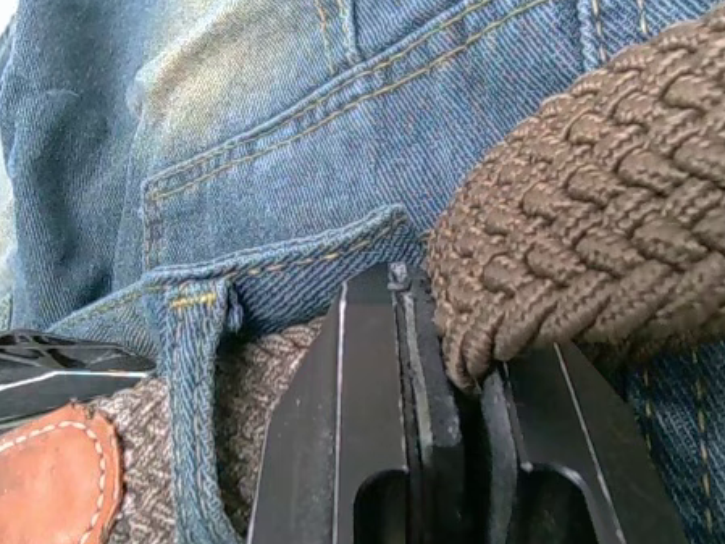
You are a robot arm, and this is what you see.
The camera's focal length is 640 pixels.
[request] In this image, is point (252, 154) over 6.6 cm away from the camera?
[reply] yes
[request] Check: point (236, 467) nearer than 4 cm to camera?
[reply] no
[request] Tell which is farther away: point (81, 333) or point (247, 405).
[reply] point (81, 333)
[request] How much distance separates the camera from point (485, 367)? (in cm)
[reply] 6.6 cm
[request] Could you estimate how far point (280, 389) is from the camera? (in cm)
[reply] 10.1 cm
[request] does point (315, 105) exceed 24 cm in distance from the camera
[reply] no
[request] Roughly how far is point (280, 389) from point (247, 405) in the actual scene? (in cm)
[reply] 0.6 cm
